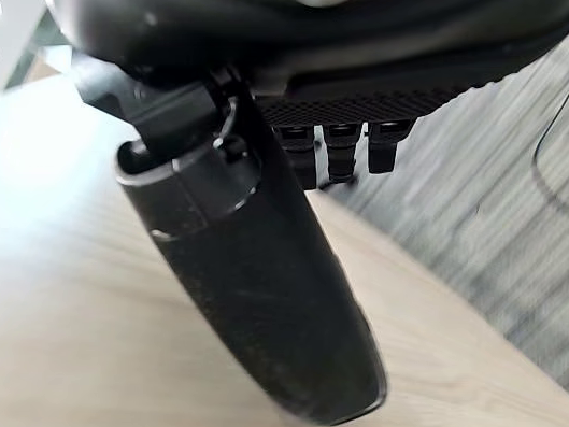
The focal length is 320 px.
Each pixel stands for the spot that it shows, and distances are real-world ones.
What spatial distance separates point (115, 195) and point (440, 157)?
0.80m

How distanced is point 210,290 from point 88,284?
0.06 meters

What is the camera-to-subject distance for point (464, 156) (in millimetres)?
755

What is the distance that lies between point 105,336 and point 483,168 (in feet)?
2.62

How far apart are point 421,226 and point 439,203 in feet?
0.22

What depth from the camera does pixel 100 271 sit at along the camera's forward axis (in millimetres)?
113

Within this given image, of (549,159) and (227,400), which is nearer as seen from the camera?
(227,400)

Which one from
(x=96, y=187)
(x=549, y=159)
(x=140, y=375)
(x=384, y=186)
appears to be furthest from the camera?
(x=384, y=186)

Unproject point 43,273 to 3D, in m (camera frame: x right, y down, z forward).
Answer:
(-0.071, 0.018, 0.099)

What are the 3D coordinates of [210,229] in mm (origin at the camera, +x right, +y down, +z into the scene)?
(-15, 3, 64)

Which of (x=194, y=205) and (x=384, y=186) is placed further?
(x=384, y=186)

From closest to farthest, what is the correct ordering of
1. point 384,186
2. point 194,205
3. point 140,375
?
point 194,205
point 140,375
point 384,186

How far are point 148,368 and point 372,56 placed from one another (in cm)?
9.4

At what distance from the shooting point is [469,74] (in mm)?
60

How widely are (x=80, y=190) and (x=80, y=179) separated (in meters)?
0.01

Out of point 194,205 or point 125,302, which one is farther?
point 125,302

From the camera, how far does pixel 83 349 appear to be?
85mm

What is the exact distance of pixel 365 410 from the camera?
0.358 feet

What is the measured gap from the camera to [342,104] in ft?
0.24

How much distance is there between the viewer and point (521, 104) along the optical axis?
70.0 centimetres

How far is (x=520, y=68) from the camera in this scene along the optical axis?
60mm

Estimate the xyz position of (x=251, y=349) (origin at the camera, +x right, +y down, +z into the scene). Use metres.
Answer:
(-0.009, 0.036, 0.086)

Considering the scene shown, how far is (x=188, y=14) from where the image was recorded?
5.0 cm
